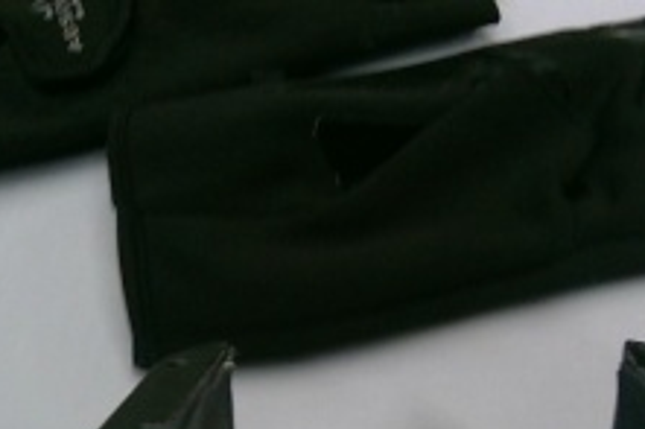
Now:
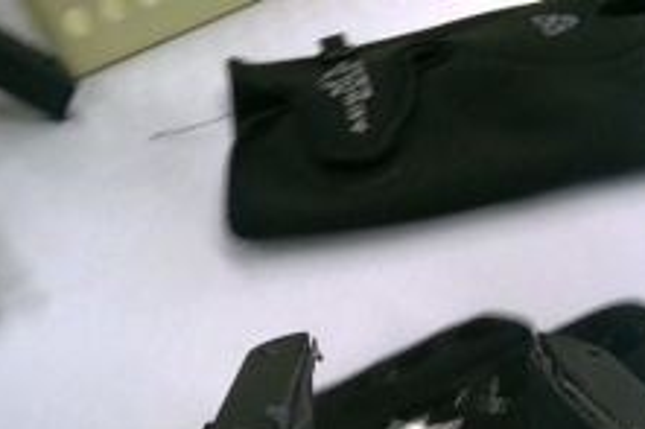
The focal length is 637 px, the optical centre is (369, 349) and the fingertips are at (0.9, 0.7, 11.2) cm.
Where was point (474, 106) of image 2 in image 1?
[192, 15]
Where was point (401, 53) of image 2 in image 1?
out of view
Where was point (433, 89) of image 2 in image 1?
[149, 3]
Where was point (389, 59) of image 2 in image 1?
out of view
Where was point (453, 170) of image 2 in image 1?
[176, 77]
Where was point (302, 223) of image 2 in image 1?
[27, 147]
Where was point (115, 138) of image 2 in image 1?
out of view
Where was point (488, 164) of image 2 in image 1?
[210, 68]
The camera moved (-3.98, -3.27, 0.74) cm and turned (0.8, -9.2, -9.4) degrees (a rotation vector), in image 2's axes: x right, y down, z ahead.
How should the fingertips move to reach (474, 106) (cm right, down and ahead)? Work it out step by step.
Match in image 1: (192, 15)
Lens distortion: small
With the camera's turn undone = (192, 15) rotated by (-0.8, 9.2, 9.4) degrees = (353, 19)
Disparity in x = 353 − 474 = -121 px
Pixels from centre = 353 − 369 = -16 px
Depth = (focal length × move right − pixels from centre × move ahead) / disparity = (637 × (-3.98) − (-16) × 0.74) / (-121) = (-2535.26 − (-11.84)) / (-121) = -2523.42 / (-121) = 20.9 cm
Right of the camera = (x − centre x) × depth / focal length = (474 − 369) × 20.9 / 637 = 3.4 cm
Down from the camera = (y − centre y) × depth / focal length = (106 − 349) × 20.9 / 637 = -8.0 cm
From the fingertips = (right, down, depth) − fingertips = (3.4, -8.0, 20.9) − (0.9, 0.7, 11.2) = (2.5, -8.7, 9.7) cm
Between the fingers? no
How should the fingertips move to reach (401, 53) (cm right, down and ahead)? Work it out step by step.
Match in image 1: out of view, so can't triangulate
Depth ≈ 21.6 cm
Right of the camera = (x − centre x) × depth / focal length = (401 − 369) × 21.6 / 637 = 1.1 cm
Down from the camera = (y − centre y) × depth / focal length = (53 − 349) × 21.6 / 637 = -10.0 cm
From the fingertips = (right, down, depth) − fingertips = (1.1, -10.0, 21.6) − (0.9, 0.7, 11.2) = (0.2, -10.7, 10.4) cm
Between the fingers? no
